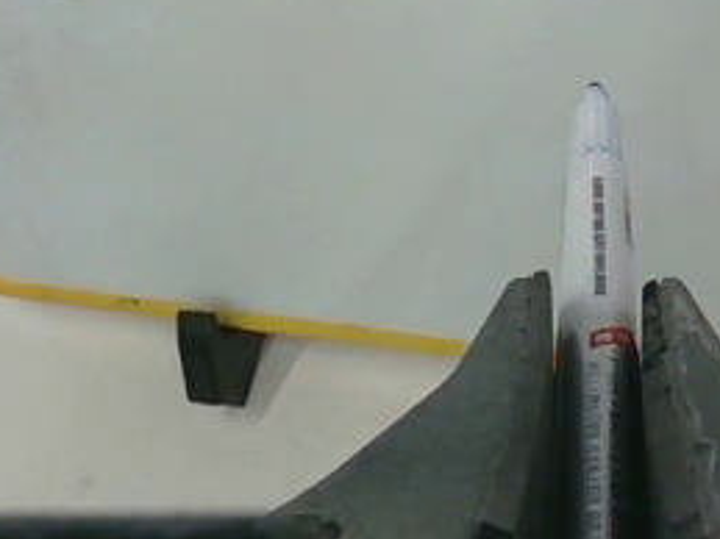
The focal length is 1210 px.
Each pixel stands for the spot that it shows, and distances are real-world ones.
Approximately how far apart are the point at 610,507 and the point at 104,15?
30.1 cm

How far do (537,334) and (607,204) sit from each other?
5.8 centimetres

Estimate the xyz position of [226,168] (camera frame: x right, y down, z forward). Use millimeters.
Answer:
(-38, -32, 382)

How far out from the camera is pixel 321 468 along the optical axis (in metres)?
0.399

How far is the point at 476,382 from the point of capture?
0.108 m

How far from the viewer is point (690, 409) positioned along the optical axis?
97 mm

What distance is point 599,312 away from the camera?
0.470 feet

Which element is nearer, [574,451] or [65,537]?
[65,537]

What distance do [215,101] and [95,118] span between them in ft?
0.142

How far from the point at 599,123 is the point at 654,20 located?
0.393ft

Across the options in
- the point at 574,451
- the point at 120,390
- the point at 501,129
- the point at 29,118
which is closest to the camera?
the point at 574,451

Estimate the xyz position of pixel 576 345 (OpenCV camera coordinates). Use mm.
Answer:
(25, 9, 135)

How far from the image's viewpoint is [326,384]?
1.353 feet

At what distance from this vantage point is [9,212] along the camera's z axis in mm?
425

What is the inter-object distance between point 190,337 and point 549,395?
29.9 cm

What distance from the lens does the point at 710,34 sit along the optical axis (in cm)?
29.9

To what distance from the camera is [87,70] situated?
38.6 centimetres

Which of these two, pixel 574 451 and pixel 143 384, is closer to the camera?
pixel 574 451

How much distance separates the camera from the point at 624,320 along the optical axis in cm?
14.1

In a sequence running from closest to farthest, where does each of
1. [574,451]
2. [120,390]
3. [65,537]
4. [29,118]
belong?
[65,537] < [574,451] < [29,118] < [120,390]

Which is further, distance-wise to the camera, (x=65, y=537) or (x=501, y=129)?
(x=501, y=129)

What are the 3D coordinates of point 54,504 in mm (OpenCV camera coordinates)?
(-95, 74, 424)

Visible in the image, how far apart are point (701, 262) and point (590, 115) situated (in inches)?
5.67
